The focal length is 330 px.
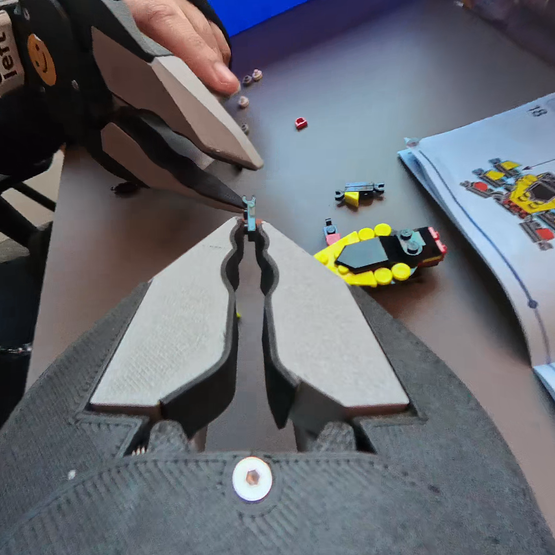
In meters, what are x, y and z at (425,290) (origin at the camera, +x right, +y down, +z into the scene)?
(0.072, 0.005, 0.171)

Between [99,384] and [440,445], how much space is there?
0.066 m

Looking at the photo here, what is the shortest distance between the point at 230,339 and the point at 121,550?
0.042 metres

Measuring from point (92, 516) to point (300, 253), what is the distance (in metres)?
0.084

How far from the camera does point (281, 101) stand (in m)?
0.248

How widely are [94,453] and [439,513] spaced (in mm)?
55

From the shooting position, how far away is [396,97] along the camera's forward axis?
220 mm

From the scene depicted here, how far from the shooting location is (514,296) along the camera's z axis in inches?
5.63

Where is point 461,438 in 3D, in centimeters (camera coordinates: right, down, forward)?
(3.3, 2.9, 6.5)

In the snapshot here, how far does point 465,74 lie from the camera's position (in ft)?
0.694

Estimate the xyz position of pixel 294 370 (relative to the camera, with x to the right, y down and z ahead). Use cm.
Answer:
(0.3, 2.0, 7.3)

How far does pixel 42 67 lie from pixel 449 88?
24.7 cm

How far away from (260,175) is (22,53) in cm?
15.8

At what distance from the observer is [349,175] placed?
0.207 m

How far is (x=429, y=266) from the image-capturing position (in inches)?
6.86

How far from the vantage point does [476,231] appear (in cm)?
15.7

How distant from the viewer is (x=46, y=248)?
46.9 centimetres

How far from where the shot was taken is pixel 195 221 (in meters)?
0.228
